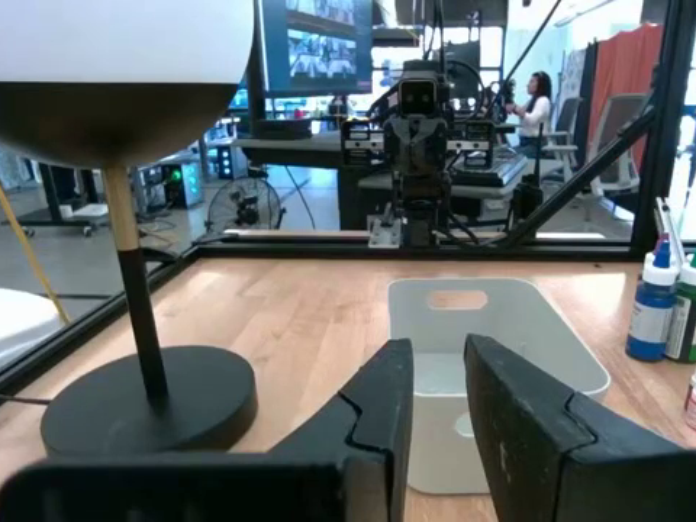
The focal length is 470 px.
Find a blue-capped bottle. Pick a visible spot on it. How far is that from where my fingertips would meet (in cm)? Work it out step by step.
Where the fingertips would meet: at (434, 348), depth: about 11.0 cm
Blue-capped bottle: at (653, 309), depth: about 42.7 cm
Forward = object depth - fingertip depth = 42.7 - 11.0 = 31.7 cm
Right of the fingertips: about 23.0 cm
Down from the fingertips: about 2.0 cm
Distance = sqrt(forward^2 + right^2 + down^2) = sqrt(31.7^2 + 23.0^2 + 2.0^2) = 39.2 cm
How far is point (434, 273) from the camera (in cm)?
68.5
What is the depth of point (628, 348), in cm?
46.2
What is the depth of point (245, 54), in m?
0.296
